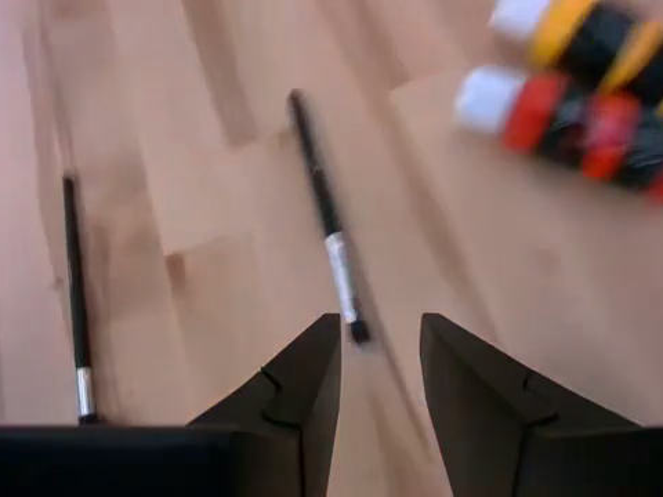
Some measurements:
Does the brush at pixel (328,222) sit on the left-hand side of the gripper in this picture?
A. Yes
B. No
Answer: A. Yes
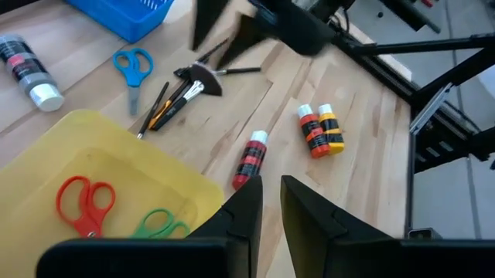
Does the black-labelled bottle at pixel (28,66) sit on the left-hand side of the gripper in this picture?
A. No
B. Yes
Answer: B. Yes
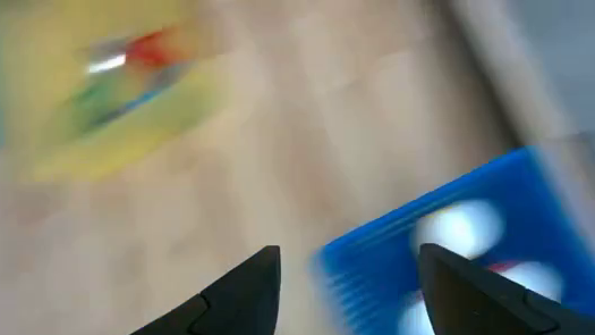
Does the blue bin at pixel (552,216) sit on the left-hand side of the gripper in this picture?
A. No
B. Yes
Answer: A. No
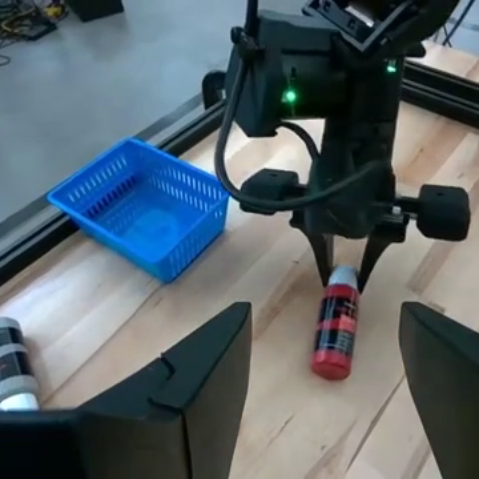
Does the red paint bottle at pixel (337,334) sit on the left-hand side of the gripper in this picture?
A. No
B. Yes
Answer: A. No
